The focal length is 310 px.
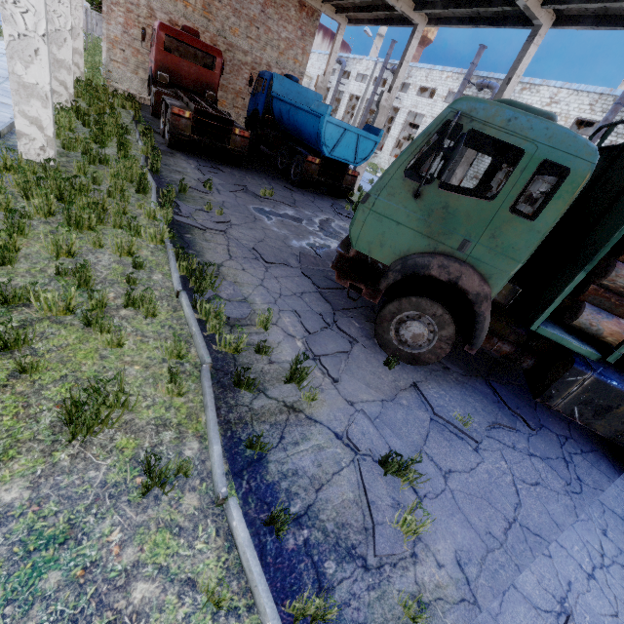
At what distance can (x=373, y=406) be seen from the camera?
425 cm

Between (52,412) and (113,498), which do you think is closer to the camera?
(113,498)

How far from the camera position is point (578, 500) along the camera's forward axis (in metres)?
4.16

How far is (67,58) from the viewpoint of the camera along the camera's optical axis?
10.0 metres

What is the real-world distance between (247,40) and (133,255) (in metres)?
19.3

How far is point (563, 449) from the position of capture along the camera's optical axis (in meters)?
4.96

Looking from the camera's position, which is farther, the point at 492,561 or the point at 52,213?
the point at 52,213

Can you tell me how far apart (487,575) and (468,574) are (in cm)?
22

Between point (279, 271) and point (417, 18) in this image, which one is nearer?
point (279, 271)

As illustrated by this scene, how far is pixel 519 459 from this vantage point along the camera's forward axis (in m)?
4.41

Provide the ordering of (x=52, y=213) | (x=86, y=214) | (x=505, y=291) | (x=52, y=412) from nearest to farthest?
(x=52, y=412) < (x=505, y=291) < (x=52, y=213) < (x=86, y=214)

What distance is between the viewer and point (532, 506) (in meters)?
3.80

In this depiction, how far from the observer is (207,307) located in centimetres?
436

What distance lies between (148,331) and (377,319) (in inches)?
133

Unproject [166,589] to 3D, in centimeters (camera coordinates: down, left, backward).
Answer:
(187, 98, -211)

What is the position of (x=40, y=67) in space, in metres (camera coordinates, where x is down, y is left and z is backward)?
(-4.65, 5.17, -5.94)

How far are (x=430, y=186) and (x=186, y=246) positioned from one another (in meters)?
4.44

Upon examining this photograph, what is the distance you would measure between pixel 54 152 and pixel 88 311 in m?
5.68

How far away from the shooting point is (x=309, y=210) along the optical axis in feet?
37.4

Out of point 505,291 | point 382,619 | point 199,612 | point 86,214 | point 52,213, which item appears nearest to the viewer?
point 199,612

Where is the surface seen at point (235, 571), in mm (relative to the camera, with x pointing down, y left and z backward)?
(1923, 566, -2309)

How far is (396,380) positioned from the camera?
15.8 feet

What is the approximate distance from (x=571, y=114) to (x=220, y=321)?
32732mm
